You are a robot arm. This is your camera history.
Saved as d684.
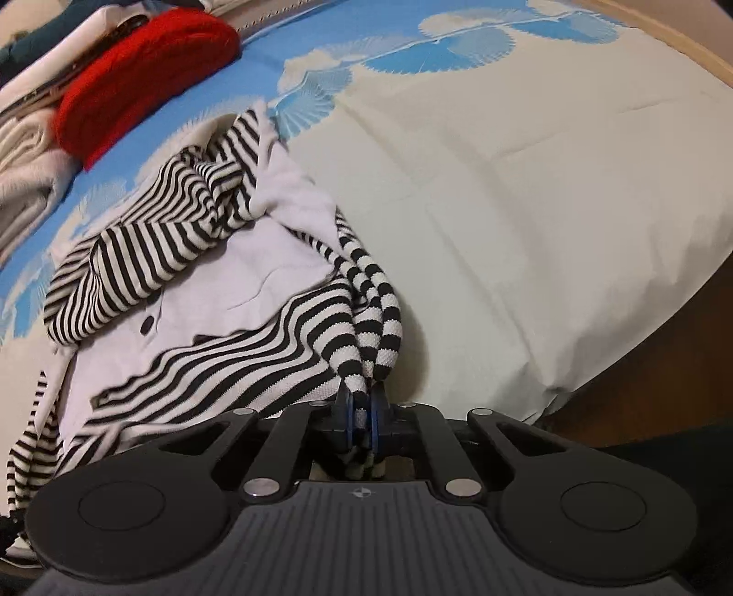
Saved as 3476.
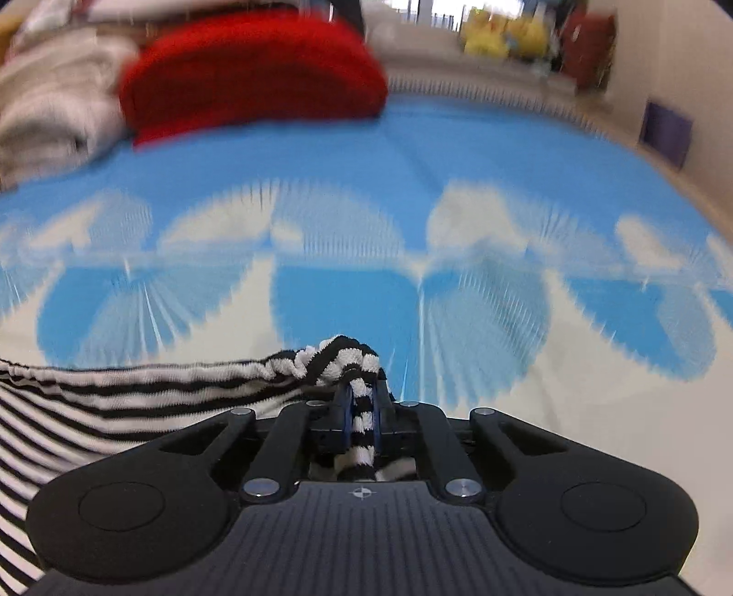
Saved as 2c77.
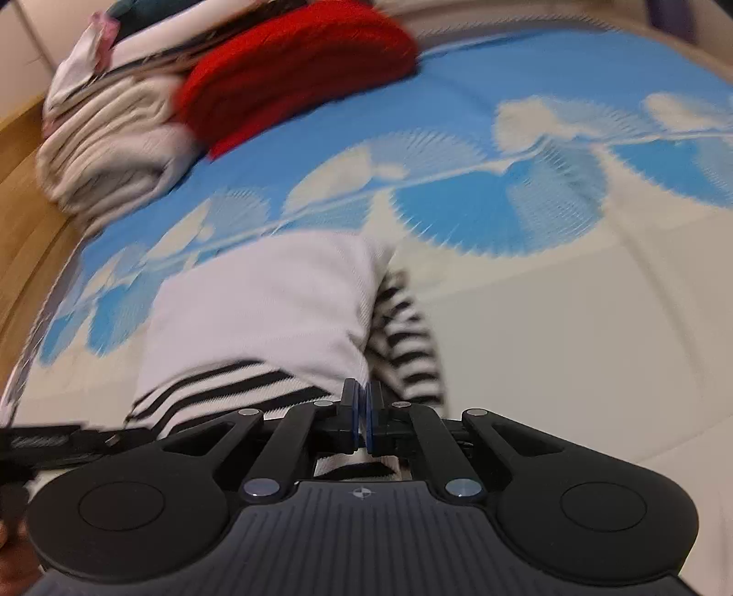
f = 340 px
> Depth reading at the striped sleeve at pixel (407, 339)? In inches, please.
Approx. 8.9 inches
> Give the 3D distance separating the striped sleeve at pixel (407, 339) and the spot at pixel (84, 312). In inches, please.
Approx. 28.2 inches
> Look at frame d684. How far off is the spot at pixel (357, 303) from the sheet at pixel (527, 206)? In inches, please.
Approx. 6.3 inches
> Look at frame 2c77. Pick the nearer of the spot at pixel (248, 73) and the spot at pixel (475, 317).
The spot at pixel (475, 317)
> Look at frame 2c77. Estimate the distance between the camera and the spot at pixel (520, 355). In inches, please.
Approx. 9.2 inches
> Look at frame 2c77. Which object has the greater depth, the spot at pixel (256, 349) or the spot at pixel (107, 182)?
The spot at pixel (107, 182)
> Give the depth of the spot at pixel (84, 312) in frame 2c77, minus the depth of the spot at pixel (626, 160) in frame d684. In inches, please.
12.6 inches
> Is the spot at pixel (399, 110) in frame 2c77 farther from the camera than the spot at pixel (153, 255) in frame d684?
Yes
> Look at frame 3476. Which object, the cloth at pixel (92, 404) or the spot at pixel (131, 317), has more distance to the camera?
The spot at pixel (131, 317)
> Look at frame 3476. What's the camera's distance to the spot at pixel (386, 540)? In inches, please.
Approx. 1.7 inches
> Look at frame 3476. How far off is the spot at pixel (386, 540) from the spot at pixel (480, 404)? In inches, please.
Approx. 7.8 inches
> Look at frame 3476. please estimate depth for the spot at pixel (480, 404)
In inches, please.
Approx. 8.8 inches
